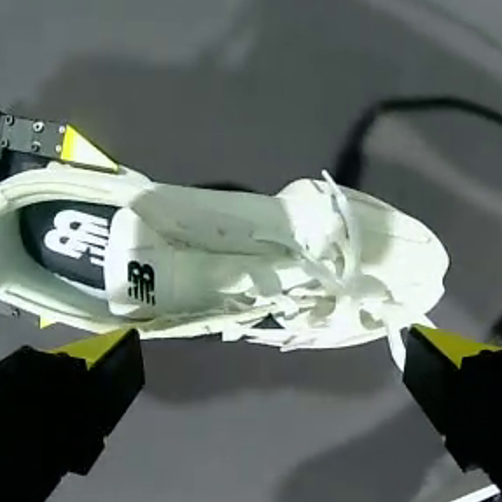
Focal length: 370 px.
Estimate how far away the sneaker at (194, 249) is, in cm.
17.3
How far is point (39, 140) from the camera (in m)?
0.183
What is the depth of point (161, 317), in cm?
16.0
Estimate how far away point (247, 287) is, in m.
0.173
